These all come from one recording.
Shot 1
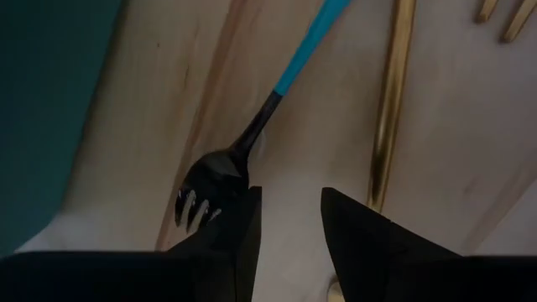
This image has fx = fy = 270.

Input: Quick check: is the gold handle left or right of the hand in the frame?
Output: Right.
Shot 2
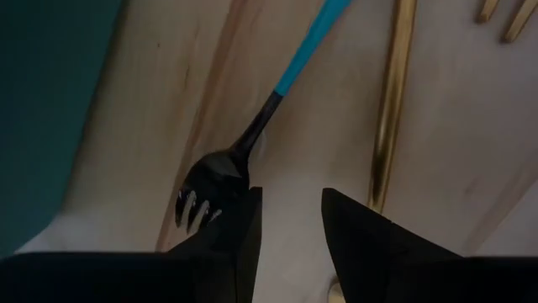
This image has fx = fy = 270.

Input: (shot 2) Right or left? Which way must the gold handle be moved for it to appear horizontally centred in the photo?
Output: Left.
